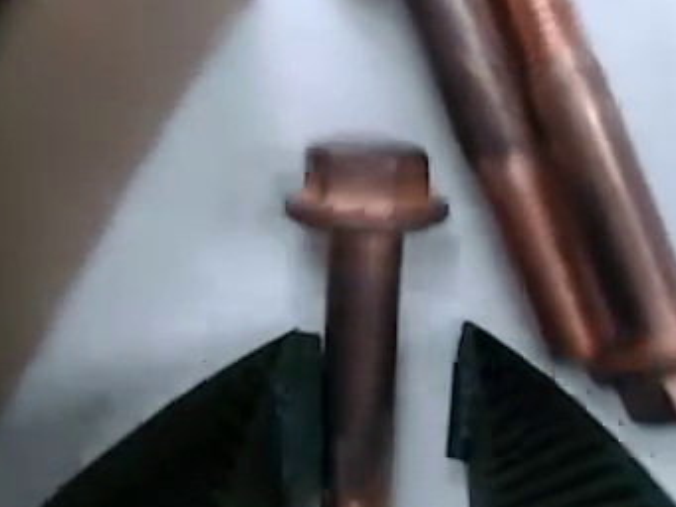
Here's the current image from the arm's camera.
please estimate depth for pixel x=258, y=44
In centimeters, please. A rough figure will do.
12

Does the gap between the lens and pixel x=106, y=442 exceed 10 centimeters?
yep

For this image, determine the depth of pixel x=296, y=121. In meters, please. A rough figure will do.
0.12

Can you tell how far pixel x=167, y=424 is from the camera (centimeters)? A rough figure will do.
11

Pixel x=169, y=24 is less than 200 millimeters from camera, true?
yep

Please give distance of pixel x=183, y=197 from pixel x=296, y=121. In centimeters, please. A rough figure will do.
2

